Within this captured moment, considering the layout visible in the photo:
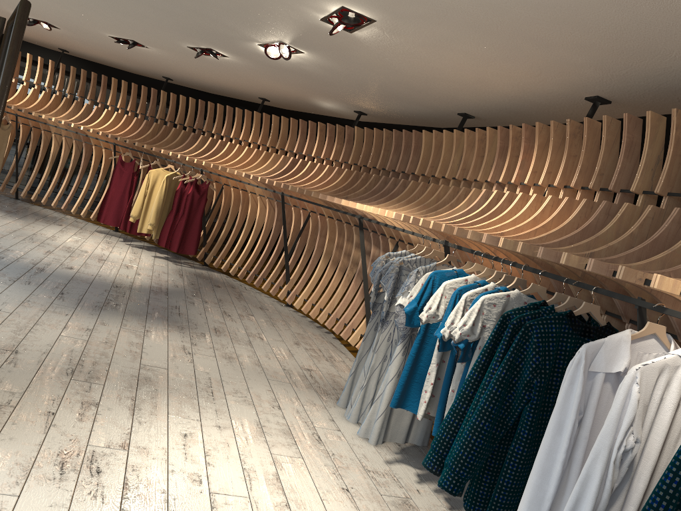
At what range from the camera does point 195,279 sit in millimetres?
7932

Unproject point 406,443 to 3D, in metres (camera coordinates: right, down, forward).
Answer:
(0.46, 1.39, 4.15)

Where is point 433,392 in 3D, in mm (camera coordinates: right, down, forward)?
(565, 891, 3564)

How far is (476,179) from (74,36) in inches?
258

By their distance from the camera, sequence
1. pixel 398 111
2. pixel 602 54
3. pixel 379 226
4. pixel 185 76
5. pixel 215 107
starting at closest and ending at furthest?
pixel 602 54
pixel 379 226
pixel 398 111
pixel 185 76
pixel 215 107

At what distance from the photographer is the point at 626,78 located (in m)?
3.81

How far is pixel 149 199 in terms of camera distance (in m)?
8.92

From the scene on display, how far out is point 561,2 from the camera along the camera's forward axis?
3.01 m

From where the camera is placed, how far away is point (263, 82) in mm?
7898

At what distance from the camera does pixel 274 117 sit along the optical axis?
28.6 ft

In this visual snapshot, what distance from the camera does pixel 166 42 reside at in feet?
23.2

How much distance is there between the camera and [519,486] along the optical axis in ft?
8.73

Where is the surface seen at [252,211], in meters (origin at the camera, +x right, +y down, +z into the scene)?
(-1.33, -0.50, 8.88)

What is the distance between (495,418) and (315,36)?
3.53 meters

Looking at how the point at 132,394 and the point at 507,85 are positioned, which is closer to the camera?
the point at 132,394

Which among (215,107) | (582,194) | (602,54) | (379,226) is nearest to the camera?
(602,54)

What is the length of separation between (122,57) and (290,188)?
434 centimetres

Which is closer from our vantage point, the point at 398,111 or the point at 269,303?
the point at 398,111

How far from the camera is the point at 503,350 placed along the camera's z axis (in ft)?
8.91

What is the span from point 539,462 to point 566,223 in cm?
193

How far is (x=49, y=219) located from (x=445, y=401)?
7.91m

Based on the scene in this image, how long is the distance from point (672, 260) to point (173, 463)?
268 cm
